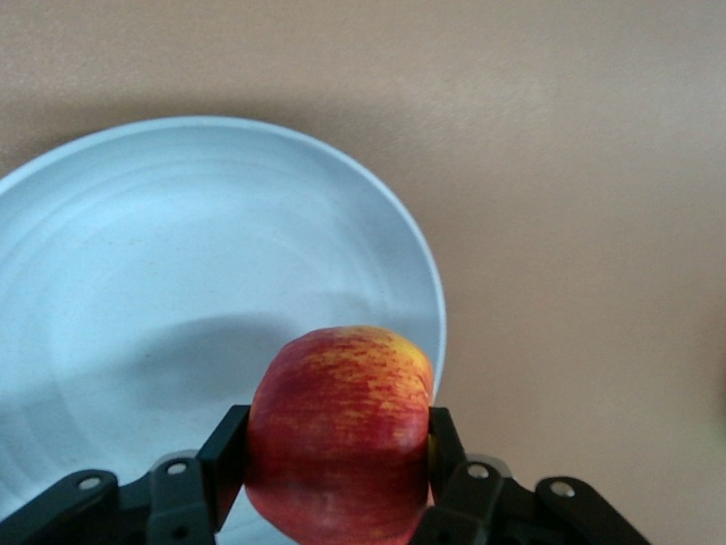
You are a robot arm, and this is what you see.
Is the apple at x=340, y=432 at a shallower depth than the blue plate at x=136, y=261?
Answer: yes
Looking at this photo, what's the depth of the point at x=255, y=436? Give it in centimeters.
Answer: 13.2 centimeters
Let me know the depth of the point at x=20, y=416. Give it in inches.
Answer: 6.2 inches
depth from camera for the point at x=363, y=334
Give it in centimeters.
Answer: 14.9 centimeters
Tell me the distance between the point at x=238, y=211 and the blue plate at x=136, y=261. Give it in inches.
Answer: 1.7 inches
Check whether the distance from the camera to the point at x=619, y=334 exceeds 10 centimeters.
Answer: yes
